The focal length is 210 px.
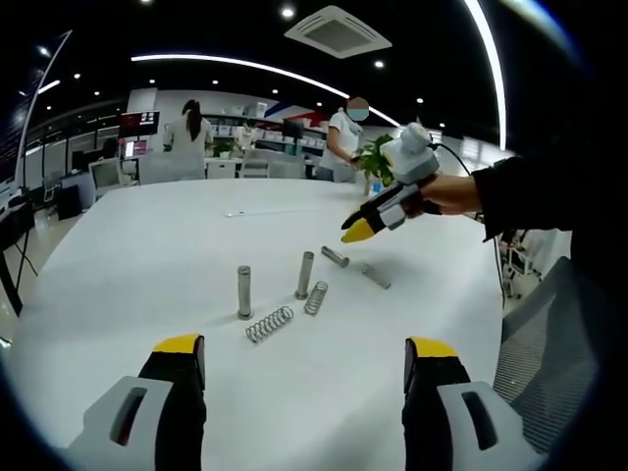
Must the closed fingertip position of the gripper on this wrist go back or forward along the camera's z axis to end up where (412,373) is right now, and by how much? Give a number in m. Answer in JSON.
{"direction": "back", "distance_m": 0.043}

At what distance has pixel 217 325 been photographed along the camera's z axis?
18.1 cm

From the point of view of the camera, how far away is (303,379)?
0.476 feet

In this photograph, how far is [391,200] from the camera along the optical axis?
0.271 metres

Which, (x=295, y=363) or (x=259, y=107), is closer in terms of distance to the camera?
(x=295, y=363)

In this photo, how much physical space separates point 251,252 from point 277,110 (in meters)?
6.163

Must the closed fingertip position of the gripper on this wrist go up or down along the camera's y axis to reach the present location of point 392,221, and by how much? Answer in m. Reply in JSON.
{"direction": "up", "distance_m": 0.089}

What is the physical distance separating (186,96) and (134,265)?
233.63 inches

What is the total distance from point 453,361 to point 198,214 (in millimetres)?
530

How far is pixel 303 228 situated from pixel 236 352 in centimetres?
34.4

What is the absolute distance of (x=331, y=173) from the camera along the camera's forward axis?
5.246 ft

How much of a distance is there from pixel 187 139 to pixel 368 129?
18.322 feet

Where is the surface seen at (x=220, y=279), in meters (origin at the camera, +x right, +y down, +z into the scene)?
(-0.115, 0.046, 0.250)

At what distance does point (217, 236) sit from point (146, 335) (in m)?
0.245

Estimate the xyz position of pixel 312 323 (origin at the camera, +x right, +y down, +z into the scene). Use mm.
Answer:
(3, 85, 209)

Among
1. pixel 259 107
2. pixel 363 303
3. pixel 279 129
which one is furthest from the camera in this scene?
pixel 279 129

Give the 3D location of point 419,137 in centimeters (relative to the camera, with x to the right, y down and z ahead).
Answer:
(14.4, -13.8, 21.8)

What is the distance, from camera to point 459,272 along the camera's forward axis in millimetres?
376

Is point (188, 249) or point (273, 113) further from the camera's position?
point (273, 113)

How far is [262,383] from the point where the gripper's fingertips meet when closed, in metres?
0.069

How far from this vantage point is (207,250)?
31.0cm

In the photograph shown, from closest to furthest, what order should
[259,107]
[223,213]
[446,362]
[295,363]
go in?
[446,362], [295,363], [223,213], [259,107]

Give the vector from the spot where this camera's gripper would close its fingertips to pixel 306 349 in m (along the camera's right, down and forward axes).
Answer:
(-0.006, 0.040, 0.059)

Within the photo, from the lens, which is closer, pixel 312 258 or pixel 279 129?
pixel 312 258

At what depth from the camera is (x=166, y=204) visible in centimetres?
50.2

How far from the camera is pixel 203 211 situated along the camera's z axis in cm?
48.3

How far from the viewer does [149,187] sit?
688 mm
